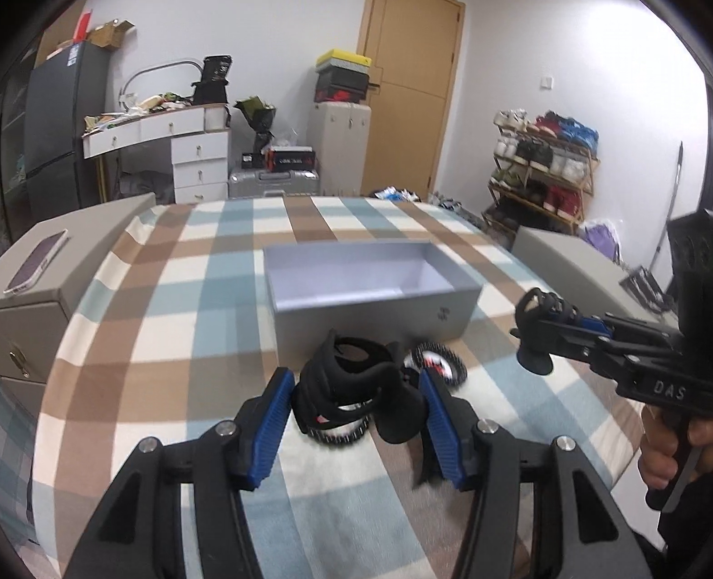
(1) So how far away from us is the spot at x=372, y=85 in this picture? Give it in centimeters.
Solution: About 174.2cm.
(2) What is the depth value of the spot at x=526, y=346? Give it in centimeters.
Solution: About 15.0cm.
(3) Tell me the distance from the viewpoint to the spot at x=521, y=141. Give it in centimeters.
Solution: About 121.9cm.
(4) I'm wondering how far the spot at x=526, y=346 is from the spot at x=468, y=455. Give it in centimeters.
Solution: About 11.5cm.
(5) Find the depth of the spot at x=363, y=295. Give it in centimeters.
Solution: About 31.0cm.
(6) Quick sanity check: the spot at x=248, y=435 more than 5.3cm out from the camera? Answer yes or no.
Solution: Yes.
